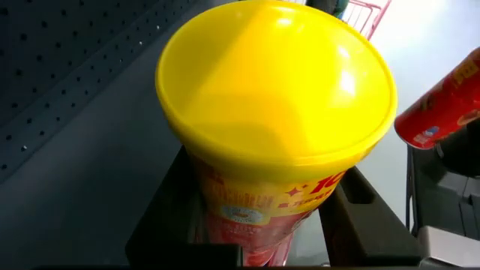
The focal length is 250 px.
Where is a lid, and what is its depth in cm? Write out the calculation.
Pixel: (277, 94)
Edge pixels: (157, 73), (395, 91)
Size in the image = √((395 − 157)² + (91 − 73)²) = 239 px
Physical size ≈ 6.5 cm
Depth = focal length × physical size / size in the image = 250 × 6.5 / 239 = 6.8 cm
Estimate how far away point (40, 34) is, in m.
0.256
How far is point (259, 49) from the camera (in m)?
0.072
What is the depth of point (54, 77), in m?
0.285
